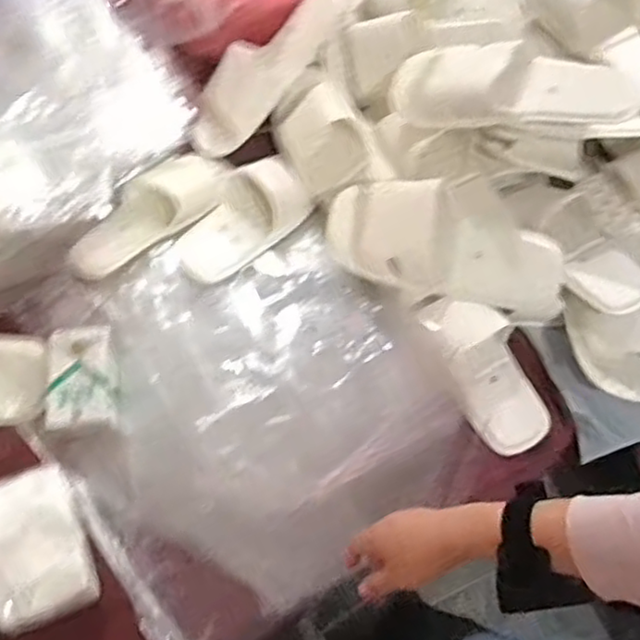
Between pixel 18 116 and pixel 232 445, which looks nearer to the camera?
pixel 232 445

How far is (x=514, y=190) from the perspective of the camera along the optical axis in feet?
2.807

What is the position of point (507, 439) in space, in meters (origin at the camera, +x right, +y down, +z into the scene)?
(0.205, 0.131, 0.745)

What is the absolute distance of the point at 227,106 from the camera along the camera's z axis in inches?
34.88

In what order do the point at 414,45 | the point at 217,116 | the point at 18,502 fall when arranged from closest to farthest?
1. the point at 18,502
2. the point at 414,45
3. the point at 217,116

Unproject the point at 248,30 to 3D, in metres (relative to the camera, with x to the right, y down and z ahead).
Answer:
(-0.093, -0.377, 0.886)

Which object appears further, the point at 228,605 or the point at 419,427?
the point at 419,427

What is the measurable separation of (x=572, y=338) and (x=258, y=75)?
1.659 feet

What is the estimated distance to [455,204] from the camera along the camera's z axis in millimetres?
762

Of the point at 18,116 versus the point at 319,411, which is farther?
the point at 18,116

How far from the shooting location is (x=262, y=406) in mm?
742

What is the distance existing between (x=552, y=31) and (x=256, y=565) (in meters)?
0.698

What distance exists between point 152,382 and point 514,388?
0.400 meters

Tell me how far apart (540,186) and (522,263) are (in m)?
0.134

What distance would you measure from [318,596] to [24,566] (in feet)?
0.929

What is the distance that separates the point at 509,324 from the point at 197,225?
0.378 metres

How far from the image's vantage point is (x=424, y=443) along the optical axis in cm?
75.6

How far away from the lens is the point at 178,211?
820 mm

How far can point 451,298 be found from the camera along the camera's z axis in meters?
0.765

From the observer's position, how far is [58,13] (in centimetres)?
90.3

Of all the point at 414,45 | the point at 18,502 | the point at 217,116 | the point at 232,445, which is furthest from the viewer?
the point at 217,116

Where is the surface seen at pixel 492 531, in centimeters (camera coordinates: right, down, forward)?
(12.5, 15.3, 49.3)

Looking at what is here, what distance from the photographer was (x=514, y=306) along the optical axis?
763 mm
